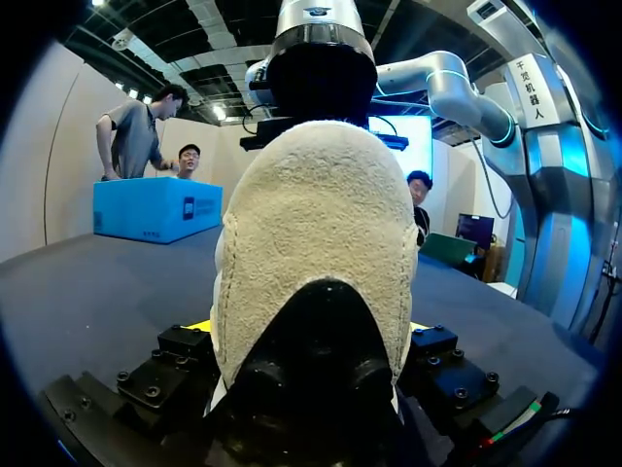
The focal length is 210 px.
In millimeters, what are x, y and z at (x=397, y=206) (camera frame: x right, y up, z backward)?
(35, 12, -76)

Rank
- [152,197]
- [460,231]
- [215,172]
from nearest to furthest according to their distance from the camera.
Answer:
1. [152,197]
2. [460,231]
3. [215,172]

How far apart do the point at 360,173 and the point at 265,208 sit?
0.120 ft

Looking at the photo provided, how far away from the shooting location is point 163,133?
5.830 ft

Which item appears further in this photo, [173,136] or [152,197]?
[173,136]

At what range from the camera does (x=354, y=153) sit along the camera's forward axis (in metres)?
0.071

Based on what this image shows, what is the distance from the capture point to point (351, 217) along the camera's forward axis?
0.235 ft

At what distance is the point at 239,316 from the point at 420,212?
151.9 centimetres

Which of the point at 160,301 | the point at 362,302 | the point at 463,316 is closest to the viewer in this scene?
the point at 362,302

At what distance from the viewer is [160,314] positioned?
5.39 inches

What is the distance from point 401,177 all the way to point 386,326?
0.199ft

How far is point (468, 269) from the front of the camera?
5.548ft

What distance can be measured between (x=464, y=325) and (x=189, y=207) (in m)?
0.569

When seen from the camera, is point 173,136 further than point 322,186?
Yes

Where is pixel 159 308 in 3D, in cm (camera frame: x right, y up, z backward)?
(-13.9, -6.6, -14.5)

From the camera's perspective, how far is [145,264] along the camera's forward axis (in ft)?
0.773

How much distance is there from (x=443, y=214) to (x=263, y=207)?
2752mm

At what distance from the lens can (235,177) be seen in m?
2.443

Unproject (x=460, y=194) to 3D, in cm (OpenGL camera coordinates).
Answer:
(206.4, 60.0, -222.1)

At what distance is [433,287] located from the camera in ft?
0.905

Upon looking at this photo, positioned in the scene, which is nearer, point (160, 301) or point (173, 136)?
point (160, 301)

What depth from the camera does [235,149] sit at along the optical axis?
94.43 inches

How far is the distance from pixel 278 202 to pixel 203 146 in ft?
9.382
